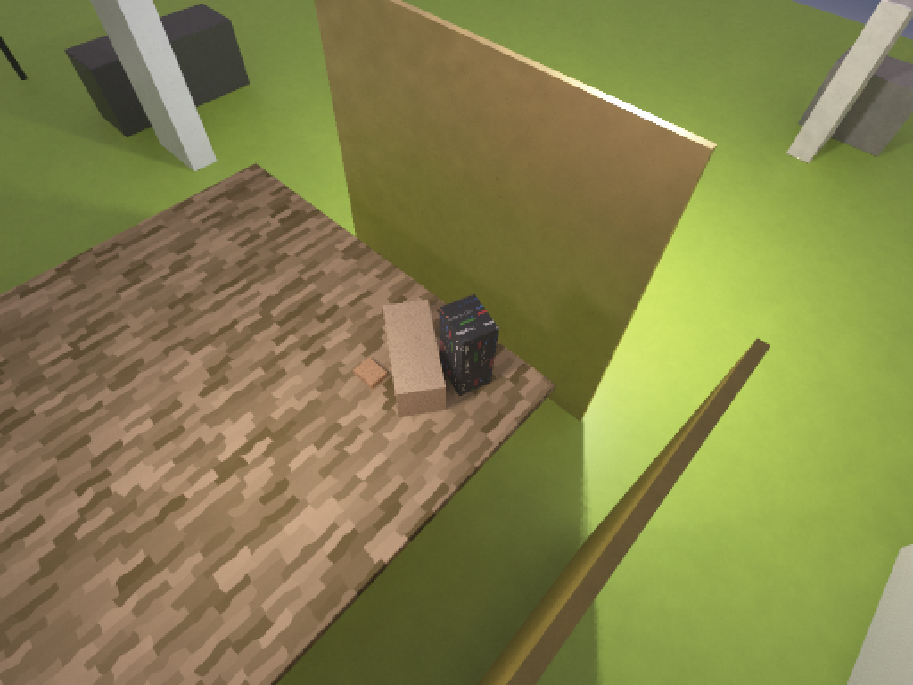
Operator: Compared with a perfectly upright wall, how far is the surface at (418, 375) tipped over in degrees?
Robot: 90
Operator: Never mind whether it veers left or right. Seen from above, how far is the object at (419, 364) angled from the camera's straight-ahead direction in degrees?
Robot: 13
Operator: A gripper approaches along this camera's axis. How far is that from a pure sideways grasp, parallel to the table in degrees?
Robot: 55
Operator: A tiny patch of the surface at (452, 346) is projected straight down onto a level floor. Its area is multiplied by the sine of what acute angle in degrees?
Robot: 0
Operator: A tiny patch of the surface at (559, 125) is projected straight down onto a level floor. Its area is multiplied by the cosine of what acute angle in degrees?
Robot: 90
